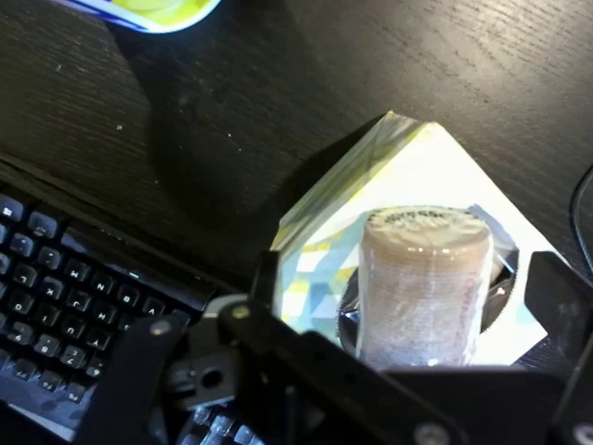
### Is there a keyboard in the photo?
Yes, there is a black keyboard on the left side.

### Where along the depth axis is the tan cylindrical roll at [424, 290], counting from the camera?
15.5 cm

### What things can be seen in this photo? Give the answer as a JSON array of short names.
["black keyboard", "tan wrapped roll", "tissue-style box", "dark desk", "black cable", "blue-rimmed yellow object", "black gripper"]

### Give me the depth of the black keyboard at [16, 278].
31.8 cm

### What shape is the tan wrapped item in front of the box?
It is shaped like a cylinder.

